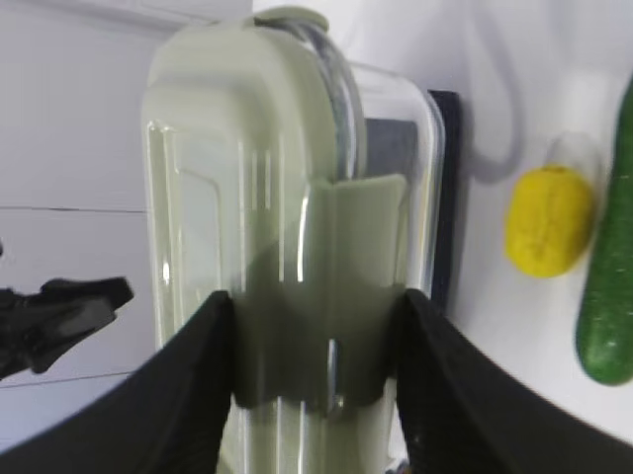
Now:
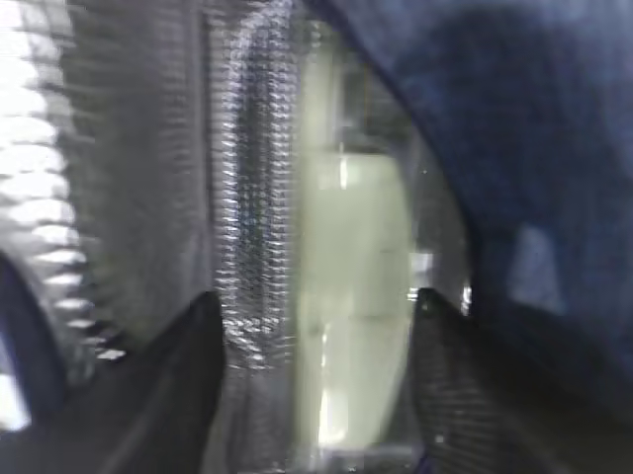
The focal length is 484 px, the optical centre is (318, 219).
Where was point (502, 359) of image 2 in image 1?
on the gripper
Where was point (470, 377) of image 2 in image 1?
on the gripper
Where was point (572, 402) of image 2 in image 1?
on the gripper
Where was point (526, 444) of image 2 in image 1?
on the gripper
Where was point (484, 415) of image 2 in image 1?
on the gripper
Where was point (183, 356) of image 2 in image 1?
on the gripper
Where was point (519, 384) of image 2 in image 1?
on the gripper
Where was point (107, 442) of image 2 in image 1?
on the gripper
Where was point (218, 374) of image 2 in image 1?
on the gripper
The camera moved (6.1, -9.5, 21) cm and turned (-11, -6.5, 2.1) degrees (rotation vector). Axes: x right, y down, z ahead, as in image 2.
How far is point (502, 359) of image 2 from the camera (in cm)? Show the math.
In image 1: it moves with the camera, so can't triangulate
Estimated depth ~ 8.5 cm
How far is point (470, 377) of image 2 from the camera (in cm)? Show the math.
In image 1: it moves with the camera, so can't triangulate
Estimated depth ~ 8.0 cm
